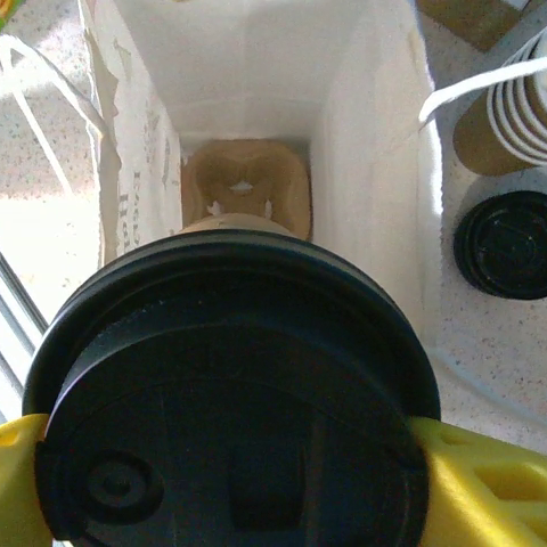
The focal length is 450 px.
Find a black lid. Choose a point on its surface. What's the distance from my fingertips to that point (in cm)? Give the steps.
Where the fingertips would meet: pixel (230, 443), depth ≈ 9.3 cm
Black lid: pixel (520, 244), depth ≈ 37.5 cm
Forward = object depth - fingertip depth = 37.5 - 9.3 = 28.2 cm
Right of the fingertips ≈ 25.0 cm
Down from the fingertips ≈ -6.3 cm
Total distance = √(forward² + right² + down²) = √(28.2² + 25.0² + (-6.3)²) = 38.2 cm
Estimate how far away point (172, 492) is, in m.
0.081
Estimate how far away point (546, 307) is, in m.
0.398
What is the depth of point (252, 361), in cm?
7.2
